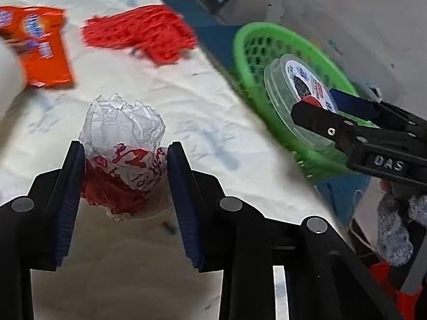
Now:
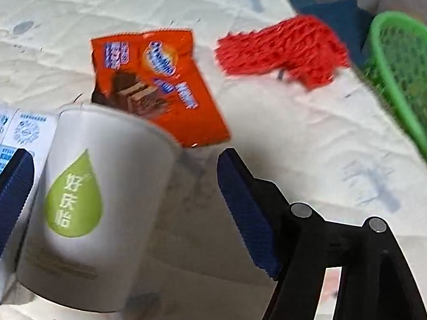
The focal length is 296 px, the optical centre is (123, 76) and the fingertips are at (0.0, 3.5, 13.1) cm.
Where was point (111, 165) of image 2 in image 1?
out of view
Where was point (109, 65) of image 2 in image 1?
out of view
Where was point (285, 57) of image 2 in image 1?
[133, 33]
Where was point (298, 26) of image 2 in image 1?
[148, 10]
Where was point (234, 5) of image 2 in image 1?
out of view
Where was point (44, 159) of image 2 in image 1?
out of view
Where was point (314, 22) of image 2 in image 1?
[164, 8]
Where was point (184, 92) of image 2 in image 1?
[45, 48]
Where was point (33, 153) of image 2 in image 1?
out of view
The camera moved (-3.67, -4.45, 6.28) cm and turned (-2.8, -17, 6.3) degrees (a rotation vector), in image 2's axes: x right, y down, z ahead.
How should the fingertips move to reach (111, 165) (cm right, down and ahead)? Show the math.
In image 1: out of view, so can't triangulate
Depth ≈ 11.0 cm
Right of the camera = (x - centre x) · depth / focal length = (111 - 123) · 11.0 / 296 = -0.4 cm
Down from the camera = (y - centre y) · depth / focal length = (165 - 76) · 11.0 / 296 = 3.3 cm
From the fingertips = (right, down, depth) - fingertips = (-0.4, 3.3, 11.0) - (0.0, 3.5, 13.1) = (-0.4, -0.2, -2.1) cm
Between the fingers? yes
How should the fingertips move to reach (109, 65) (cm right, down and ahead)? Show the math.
In image 1: out of view, so can't triangulate
Depth ≈ 21.7 cm
Right of the camera = (x - centre x) · depth / focal length = (109 - 123) · 21.7 / 296 = -1.0 cm
Down from the camera = (y - centre y) · depth / focal length = (65 - 76) · 21.7 / 296 = -0.8 cm
From the fingertips = (right, down, depth) - fingertips = (-1.0, -0.8, 21.7) - (0.0, 3.5, 13.1) = (-1.0, -4.3, 8.6) cm
Between the fingers? no
